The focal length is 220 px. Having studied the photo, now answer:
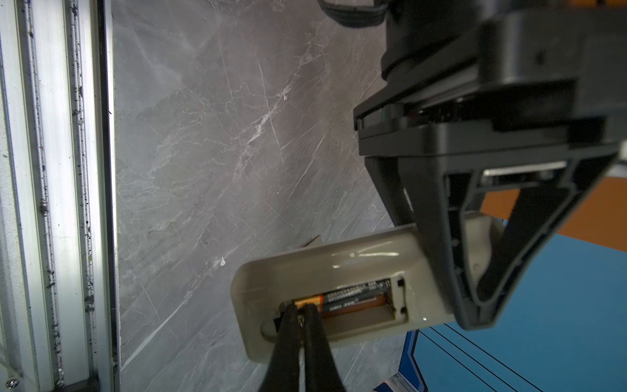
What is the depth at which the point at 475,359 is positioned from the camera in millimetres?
583

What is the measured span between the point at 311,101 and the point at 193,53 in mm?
170

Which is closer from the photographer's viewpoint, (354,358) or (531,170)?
(531,170)

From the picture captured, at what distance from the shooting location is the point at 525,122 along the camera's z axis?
6.2 cm

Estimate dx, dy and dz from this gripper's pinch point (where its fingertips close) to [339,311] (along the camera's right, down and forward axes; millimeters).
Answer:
(17, 5, 13)

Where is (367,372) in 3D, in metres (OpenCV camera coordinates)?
(0.175, 0.485, 0.624)

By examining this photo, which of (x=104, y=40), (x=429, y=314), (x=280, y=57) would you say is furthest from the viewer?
(x=280, y=57)

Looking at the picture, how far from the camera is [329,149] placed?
39.2cm

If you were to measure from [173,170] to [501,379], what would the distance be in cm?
83.2

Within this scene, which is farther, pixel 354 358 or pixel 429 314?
pixel 354 358

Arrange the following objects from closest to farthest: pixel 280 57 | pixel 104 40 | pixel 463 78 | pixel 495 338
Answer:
pixel 463 78, pixel 104 40, pixel 280 57, pixel 495 338

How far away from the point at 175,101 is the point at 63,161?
0.123 m

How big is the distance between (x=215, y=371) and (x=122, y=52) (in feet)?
1.432

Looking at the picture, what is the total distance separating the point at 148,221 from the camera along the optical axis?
271 millimetres

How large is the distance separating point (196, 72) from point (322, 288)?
0.279 meters

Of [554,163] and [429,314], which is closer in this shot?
[554,163]

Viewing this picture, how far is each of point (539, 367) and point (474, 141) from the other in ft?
2.404

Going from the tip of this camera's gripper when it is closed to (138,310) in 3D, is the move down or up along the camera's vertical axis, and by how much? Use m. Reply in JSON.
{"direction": "down", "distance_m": 0.097}

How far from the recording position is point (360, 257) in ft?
0.327

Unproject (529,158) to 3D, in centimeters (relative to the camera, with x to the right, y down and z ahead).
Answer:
(6.9, -0.9, 6.8)

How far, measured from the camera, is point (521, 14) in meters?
0.044

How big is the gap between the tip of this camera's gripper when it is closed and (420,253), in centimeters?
5.8

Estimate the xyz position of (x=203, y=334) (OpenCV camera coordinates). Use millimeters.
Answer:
(-156, 208, 338)

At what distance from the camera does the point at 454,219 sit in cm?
7.7

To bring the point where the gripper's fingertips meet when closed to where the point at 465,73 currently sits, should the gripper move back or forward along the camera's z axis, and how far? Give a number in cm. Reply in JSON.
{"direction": "back", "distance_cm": 3.7}

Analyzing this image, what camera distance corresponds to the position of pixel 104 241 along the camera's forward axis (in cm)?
25.4

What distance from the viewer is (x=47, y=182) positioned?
0.725ft
